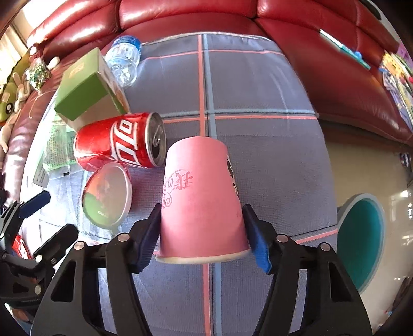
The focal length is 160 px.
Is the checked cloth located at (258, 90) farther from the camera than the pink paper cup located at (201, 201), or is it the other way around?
the checked cloth
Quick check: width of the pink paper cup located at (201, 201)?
5.1 cm
